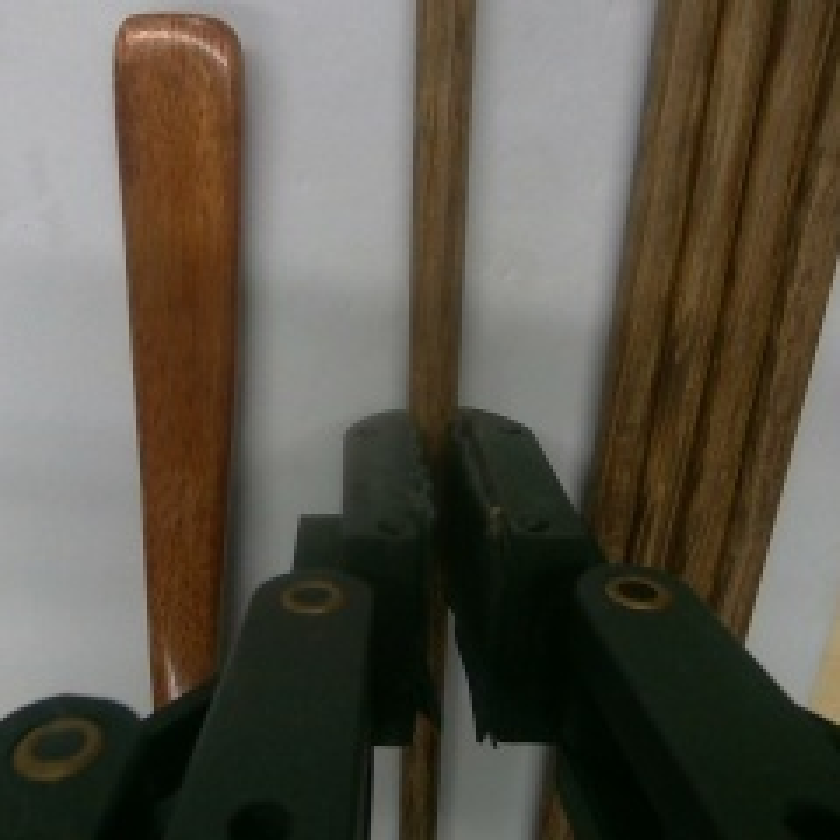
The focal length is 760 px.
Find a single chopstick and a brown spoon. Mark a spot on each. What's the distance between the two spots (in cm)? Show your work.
Single chopstick: at (435, 211), depth ~ 9.9 cm
Brown spoon: at (180, 285), depth ~ 9.7 cm
Offset in the image plane ~ 3.4 cm
Depth offset = 9.9 - 9.7 = 0.2 cm
Total distance = sqrt(offset in the image plane**2 + depth offset**2) = sqrt(3.4**2 + 0.2**2) = 3.4 cm
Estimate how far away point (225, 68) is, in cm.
9.1
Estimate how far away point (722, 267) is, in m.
0.098
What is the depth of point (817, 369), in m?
0.108
